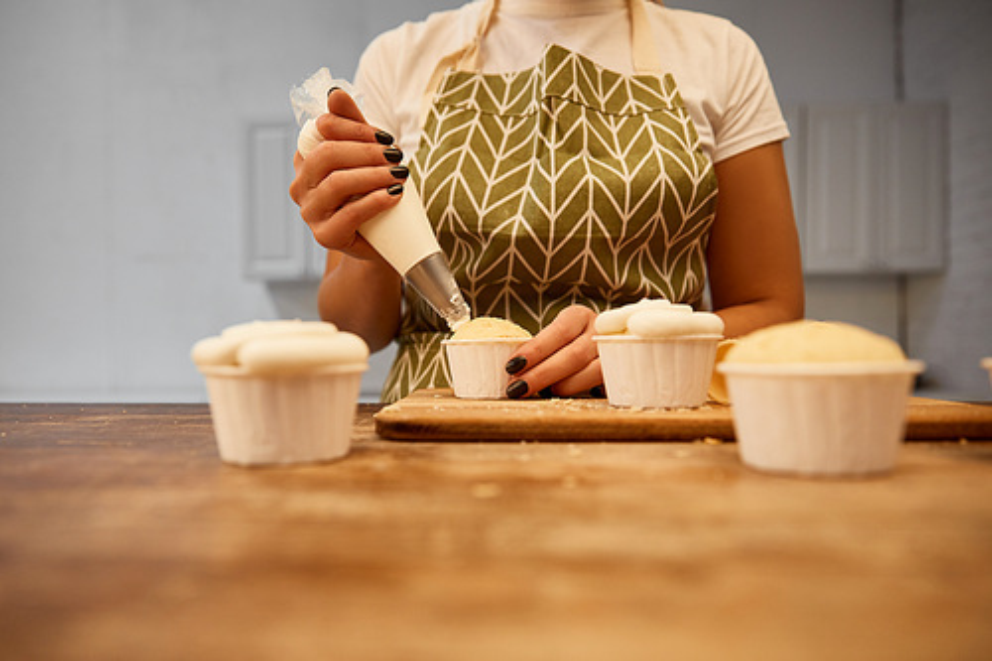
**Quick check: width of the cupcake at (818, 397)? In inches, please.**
Approximately 2.6 in.

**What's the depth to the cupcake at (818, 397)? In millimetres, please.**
That's 356 mm.

